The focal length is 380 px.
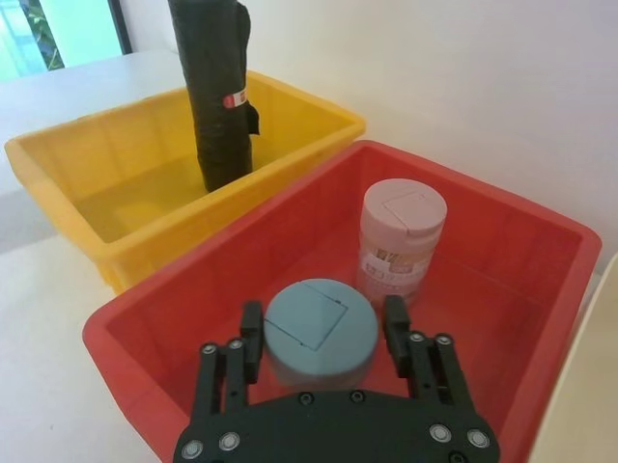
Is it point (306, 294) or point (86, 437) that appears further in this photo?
point (86, 437)

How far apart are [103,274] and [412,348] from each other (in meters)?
0.219

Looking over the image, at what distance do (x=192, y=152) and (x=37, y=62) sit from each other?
2645 millimetres

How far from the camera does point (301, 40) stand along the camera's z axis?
0.441 m

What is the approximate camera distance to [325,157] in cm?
31.4

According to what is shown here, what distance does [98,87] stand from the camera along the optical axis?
573 millimetres

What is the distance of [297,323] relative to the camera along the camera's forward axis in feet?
0.534

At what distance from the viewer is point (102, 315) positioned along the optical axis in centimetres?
18.1

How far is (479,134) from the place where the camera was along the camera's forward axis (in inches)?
13.20

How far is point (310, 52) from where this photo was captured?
0.439 metres

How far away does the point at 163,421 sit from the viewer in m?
0.147

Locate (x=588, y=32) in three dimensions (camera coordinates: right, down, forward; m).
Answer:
(0.185, -0.131, 0.247)

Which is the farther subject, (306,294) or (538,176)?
(538,176)

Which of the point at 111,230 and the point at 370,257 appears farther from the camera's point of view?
the point at 111,230

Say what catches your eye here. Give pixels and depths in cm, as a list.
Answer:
- blue-lidded jar [321, 333]: 16.0 cm
- pink jar [401, 236]: 21.6 cm

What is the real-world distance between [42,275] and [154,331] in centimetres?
15.4

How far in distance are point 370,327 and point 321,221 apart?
0.148 m

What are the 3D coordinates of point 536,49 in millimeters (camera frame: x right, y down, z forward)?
(168, -134, 276)
